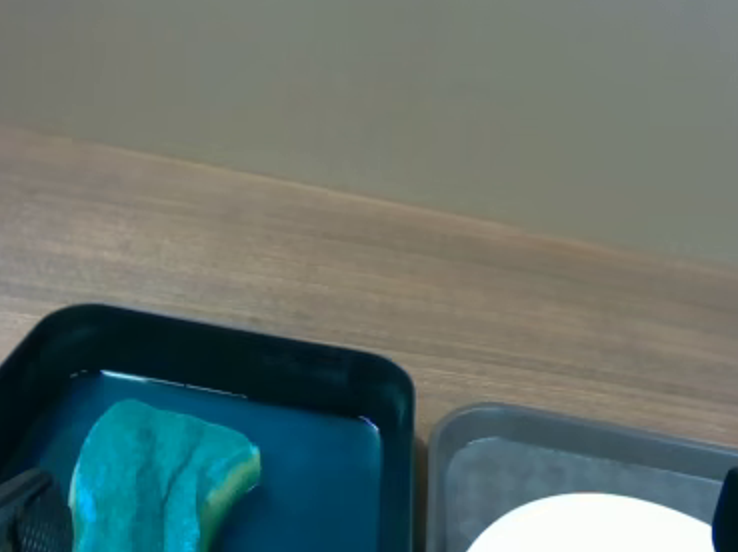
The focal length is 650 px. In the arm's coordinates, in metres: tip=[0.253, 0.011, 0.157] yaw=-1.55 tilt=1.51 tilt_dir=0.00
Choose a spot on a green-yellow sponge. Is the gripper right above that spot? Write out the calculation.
Green-yellow sponge: pixel (167, 467)
Going straight down, the gripper lands: below the image
Gap right in the image ≈ -0.064 m
Gap up in the image ≈ 0.123 m
Image right, in the arm's axes = (cos(yaw), sin(yaw)) = (cos(-1.55), sin(-1.55)) = (0.021, -1.000)
Image up, in the arm's axes = (-sin(yaw), cos(yaw)) = (1.000, 0.021)
Move = gap right × image right + gap up × image up = -0.064 × (0.021, -1.000) + 0.123 × (1.000, 0.021) = (0.122, 0.067) m
Target = tip + move = (0.253, 0.011) + (0.122, 0.067) = (0.375, 0.078) m
Length of the move = √(0.122² + 0.067²) = 0.139 m
Lined up (within 0.02 m)? 0.139 ≥ 0.02, so no
